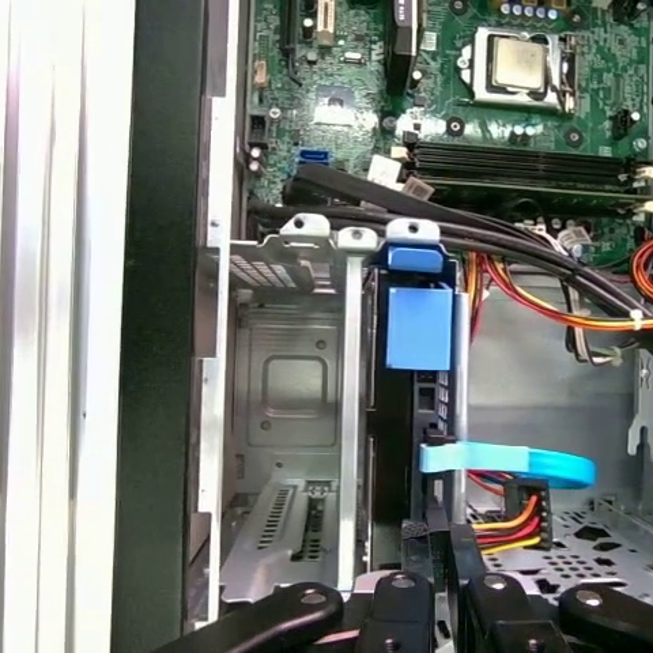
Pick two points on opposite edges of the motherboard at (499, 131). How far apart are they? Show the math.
True size ≈ 24.6 cm
Opposite edges: (246, 131), (650, 131)
Size in the image = 650 − 246 = 404 px
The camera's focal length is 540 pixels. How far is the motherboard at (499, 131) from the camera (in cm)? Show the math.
Depth = focal length × true size ÷ size in the image = 540 × 24.6 ÷ 404 = 32.9 cm
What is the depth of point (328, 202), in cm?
25.9
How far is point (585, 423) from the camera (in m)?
0.34
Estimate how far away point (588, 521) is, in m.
0.31
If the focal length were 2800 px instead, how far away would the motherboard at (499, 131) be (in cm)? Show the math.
Depth = focal length × true size ÷ size in the image = 2800 × 24.6 ÷ 404 = 170.5 cm
